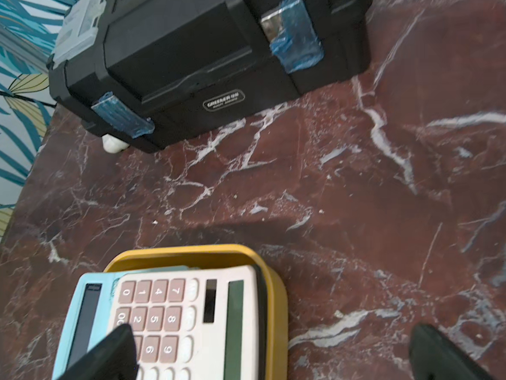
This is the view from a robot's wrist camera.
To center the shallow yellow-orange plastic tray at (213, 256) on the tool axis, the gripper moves 6cm to the left and 13cm down.
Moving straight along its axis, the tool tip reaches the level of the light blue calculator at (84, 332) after 14cm.
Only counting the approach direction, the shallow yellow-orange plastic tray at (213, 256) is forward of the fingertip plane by 18cm.
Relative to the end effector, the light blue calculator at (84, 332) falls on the left.
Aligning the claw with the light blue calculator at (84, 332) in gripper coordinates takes 20cm to the left and 19cm down.
